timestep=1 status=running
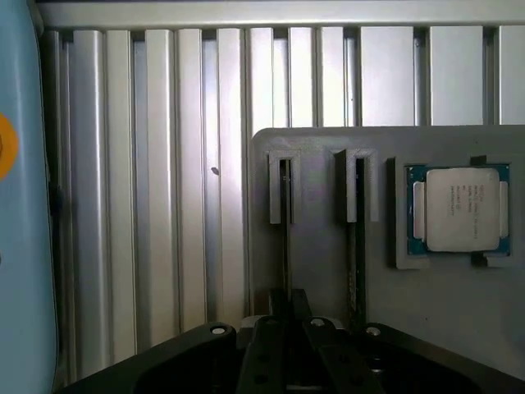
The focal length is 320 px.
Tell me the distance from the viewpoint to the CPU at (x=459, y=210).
Around 161 millimetres.
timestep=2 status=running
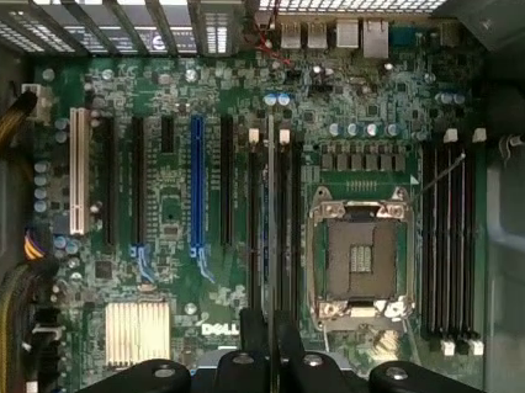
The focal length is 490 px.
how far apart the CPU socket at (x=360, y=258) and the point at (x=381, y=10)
Around 167 millimetres.
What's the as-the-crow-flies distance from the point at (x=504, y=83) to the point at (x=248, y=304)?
Around 227 millimetres.
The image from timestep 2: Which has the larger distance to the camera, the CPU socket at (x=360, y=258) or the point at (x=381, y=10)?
The CPU socket at (x=360, y=258).
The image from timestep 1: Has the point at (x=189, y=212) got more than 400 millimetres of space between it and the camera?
No.
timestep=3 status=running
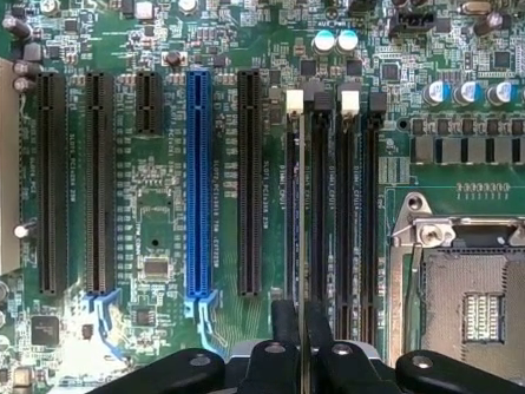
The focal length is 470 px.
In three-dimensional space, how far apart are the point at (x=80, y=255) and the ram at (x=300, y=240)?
Around 93 millimetres.
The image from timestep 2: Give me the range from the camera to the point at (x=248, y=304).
Around 345 millimetres.
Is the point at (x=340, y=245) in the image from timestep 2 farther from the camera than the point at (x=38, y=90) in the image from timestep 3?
Yes.
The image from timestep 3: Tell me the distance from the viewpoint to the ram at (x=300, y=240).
Around 174 millimetres.
